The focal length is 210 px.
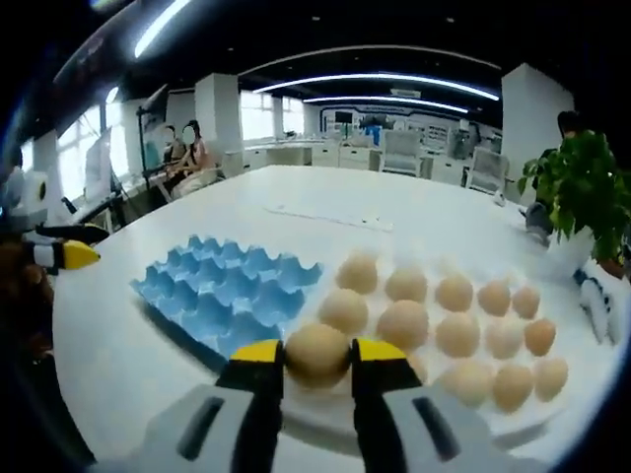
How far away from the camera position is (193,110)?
3484 mm

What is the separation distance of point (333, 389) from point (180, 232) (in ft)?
1.488

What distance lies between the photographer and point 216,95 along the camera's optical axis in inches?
115.83

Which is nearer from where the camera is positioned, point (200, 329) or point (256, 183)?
point (200, 329)

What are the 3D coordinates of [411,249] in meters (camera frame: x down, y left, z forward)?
(0.009, -0.153, 0.317)

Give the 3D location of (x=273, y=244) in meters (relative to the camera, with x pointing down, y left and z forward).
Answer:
(0.001, 0.075, 0.341)

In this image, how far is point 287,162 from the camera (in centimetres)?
337.6

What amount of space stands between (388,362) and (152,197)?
91.80 inches

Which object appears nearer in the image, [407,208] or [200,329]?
[200,329]

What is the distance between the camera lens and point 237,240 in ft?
1.161

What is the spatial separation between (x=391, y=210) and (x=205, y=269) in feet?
1.346

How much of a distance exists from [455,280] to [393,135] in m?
2.380

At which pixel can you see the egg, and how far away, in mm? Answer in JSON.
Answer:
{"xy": [318, 353], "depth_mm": 97}

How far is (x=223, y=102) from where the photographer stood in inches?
125.49

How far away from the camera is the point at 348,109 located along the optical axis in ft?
19.467

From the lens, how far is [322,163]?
259.2 centimetres

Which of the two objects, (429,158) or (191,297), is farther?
(429,158)

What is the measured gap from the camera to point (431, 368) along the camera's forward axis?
115 millimetres
